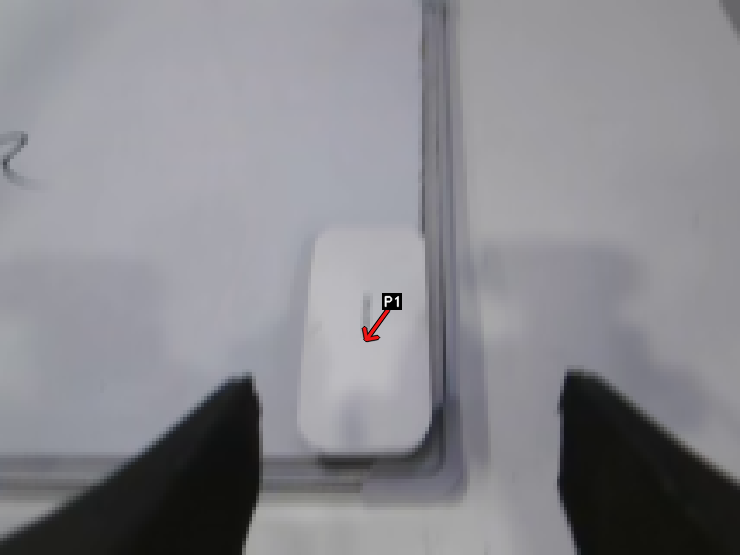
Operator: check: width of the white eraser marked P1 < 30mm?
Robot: No.
